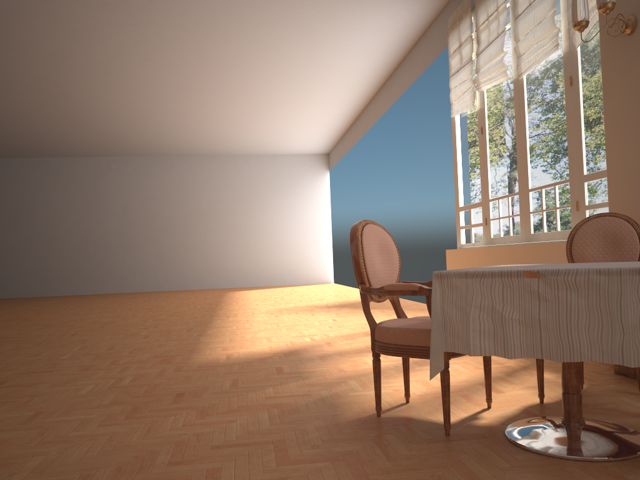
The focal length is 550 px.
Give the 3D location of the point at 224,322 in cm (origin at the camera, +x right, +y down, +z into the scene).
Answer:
(-120, 95, 693)

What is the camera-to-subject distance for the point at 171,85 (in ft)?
32.9

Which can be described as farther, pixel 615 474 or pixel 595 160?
pixel 595 160

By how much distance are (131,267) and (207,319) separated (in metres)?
9.60

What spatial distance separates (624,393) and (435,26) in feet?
20.1

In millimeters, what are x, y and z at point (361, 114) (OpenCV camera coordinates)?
(929, -2953, 12392)

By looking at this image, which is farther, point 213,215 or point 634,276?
point 213,215

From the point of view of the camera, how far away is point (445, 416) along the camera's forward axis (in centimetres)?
226

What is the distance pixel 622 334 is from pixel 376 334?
105 cm

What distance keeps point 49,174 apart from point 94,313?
27.9 ft

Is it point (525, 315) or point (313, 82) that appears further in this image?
point (313, 82)

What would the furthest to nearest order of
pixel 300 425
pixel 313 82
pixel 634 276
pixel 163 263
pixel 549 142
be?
1. pixel 163 263
2. pixel 313 82
3. pixel 549 142
4. pixel 300 425
5. pixel 634 276

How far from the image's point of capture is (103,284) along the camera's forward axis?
16.1 meters

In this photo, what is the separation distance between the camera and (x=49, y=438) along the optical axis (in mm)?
2446

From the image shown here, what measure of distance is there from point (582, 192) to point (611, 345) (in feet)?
9.54

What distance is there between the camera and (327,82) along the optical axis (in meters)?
10.2

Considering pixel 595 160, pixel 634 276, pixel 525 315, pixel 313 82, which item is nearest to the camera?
pixel 634 276

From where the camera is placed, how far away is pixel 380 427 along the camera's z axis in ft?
7.93

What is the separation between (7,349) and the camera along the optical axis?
209 inches

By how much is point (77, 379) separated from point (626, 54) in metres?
3.92

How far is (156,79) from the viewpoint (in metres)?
9.69

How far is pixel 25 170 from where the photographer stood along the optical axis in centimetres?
1589

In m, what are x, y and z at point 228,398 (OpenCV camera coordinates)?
(-0.50, 0.83, 3.04)
